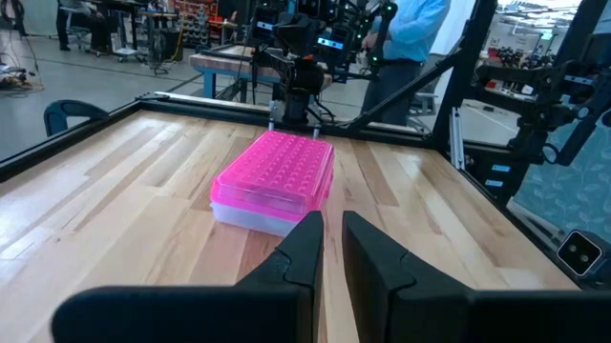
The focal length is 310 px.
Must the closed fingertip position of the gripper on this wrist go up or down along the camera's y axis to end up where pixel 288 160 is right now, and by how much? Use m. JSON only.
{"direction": "up", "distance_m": 0.038}

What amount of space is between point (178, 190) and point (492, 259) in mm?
432

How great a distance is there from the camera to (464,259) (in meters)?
0.388

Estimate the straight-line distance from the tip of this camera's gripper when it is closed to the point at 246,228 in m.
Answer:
0.284

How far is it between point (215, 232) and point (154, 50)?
4.599 metres

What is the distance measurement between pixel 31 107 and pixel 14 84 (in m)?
0.633

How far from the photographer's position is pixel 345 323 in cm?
27.7

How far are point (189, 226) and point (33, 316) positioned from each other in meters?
0.155

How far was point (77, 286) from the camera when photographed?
269mm

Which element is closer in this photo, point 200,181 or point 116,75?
point 200,181

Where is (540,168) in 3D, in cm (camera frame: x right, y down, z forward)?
(68.7, -1.8, 90.1)

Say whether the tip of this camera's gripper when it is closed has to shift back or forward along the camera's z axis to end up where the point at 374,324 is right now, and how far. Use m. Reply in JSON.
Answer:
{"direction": "back", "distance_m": 0.037}

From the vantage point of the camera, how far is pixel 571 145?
751mm

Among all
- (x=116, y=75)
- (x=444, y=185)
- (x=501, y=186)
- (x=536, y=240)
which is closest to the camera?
(x=536, y=240)

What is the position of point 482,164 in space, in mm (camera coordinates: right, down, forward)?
(453, -26, 794)

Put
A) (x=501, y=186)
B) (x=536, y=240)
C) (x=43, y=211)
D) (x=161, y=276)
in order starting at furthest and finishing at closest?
(x=501, y=186), (x=536, y=240), (x=43, y=211), (x=161, y=276)

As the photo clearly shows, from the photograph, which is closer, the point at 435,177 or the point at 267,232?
the point at 267,232

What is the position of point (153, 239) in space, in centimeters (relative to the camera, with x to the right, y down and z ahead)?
(-16.8, 7.2, 33.6)

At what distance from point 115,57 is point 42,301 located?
198.97 inches

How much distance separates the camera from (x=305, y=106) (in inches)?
28.65

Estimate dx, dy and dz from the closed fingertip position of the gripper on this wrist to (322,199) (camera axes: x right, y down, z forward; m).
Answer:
(0.010, 0.016, 0.321)

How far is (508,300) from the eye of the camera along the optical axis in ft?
0.114

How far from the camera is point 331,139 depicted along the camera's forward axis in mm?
734

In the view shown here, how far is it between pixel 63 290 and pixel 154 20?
4664 mm

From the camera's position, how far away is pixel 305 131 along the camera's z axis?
74.4 cm

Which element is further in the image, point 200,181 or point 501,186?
point 501,186

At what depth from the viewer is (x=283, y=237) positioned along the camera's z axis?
1.225 ft
